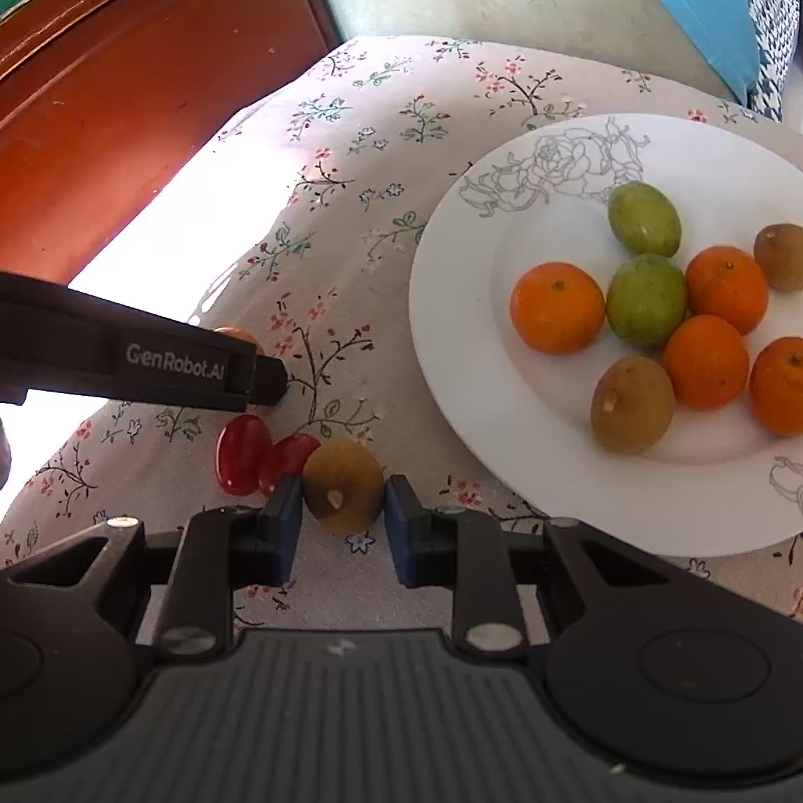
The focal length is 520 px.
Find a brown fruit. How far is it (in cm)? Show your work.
Pixel: (345, 486)
Endpoints: (336, 440), (351, 532)
Size in pixels = sqrt((351 - 336)**2 + (532 - 440)**2) = 93 px
Physical size ~ 2.6 cm
Depth = focal length * physical size / size in pixels = 520 * 2.6 / 93 = 14.5 cm
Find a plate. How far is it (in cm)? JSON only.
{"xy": [721, 486], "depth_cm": 12.2}
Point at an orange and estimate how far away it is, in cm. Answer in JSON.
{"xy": [558, 309], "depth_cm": 15.7}
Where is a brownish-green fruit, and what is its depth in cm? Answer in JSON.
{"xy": [632, 401], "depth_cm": 13.2}
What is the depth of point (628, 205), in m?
0.167
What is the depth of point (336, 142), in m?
0.294
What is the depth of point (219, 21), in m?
0.310
